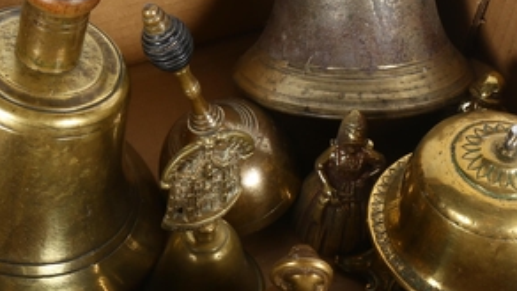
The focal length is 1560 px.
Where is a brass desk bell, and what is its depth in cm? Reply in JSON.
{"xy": [475, 235], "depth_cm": 73.9}
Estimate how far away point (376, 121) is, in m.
0.841
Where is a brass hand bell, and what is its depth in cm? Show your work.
Pixel: (222, 116)
Edge pixels: (144, 7), (282, 213)
Span in pixels = sqrt((282 - 144)^2 + (213 - 7)^2) = 248 px
True span ≈ 13.0 cm
Depth = focal length * true span / span in pixels = 1560 * 13.0 / 248 = 81.8 cm
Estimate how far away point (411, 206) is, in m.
0.767
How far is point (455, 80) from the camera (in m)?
0.843
